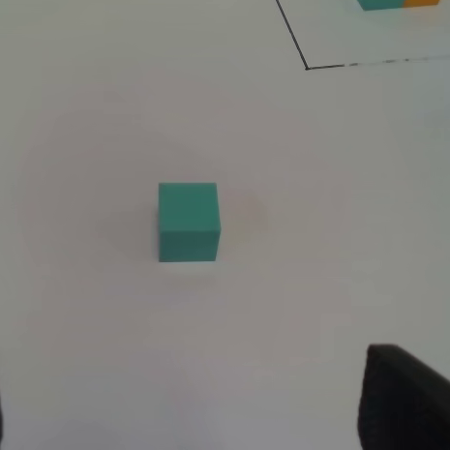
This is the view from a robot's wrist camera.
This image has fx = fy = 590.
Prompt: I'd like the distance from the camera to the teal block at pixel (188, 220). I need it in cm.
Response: Approximately 35.9 cm.

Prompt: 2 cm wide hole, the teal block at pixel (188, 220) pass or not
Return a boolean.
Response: false

